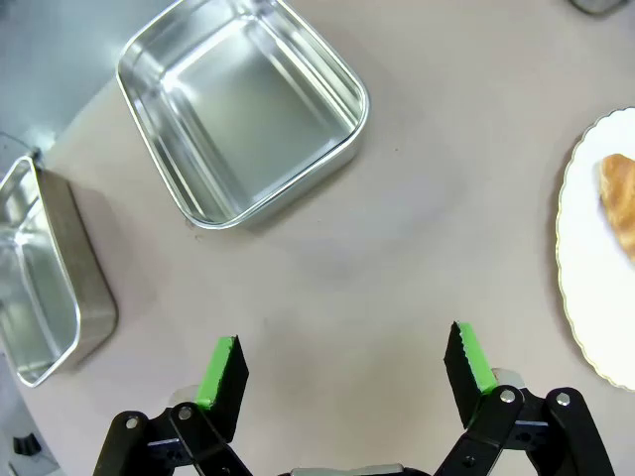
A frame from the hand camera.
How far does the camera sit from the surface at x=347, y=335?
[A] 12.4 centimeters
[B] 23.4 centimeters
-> B
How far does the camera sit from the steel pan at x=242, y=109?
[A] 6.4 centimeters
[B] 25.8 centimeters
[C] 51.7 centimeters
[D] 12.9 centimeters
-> B
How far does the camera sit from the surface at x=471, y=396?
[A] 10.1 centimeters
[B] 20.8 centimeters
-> A
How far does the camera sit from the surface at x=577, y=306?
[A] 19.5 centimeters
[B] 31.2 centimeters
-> A
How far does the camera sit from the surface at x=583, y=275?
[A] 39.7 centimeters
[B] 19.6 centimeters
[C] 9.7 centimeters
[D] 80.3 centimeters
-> B
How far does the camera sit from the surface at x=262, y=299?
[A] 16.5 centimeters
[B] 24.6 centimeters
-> B
